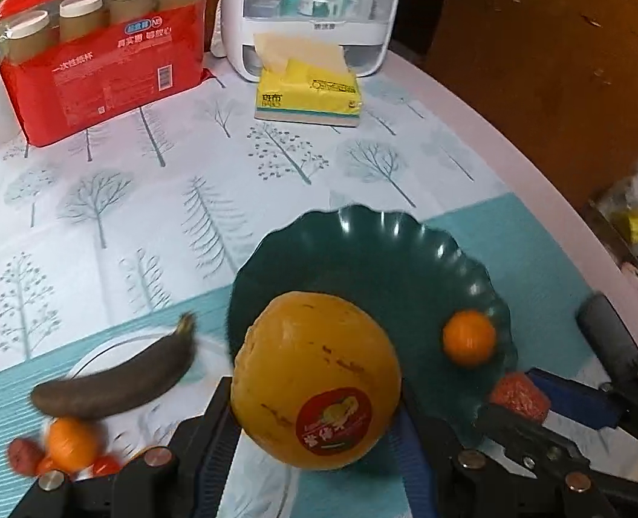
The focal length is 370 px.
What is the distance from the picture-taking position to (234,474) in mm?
223

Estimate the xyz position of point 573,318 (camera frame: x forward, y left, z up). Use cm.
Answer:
(34.6, -28.9, -6.0)

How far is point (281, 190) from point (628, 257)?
57.24 inches

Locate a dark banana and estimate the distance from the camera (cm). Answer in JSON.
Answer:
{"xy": [118, 379], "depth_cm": 22.2}

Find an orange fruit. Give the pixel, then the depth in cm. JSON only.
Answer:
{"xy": [72, 442], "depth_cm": 18.4}

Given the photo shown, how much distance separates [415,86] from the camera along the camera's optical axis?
1.967 ft

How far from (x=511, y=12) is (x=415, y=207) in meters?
1.783

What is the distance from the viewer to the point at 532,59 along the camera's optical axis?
4.635ft

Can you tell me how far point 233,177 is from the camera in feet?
1.293

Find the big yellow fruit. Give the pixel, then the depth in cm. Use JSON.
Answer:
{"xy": [316, 379], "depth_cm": 8.3}

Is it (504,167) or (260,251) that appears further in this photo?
(504,167)

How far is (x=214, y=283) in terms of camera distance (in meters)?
0.312

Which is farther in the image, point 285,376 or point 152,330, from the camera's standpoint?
point 152,330

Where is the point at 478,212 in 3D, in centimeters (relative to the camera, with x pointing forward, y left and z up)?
(41.7, -19.1, 5.9)

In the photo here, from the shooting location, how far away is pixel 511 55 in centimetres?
150.8

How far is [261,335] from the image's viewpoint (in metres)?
0.091

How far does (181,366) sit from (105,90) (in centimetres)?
39.1

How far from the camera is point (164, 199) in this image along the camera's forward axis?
1.193 ft

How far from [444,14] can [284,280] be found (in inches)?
87.08

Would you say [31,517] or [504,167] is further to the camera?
[504,167]
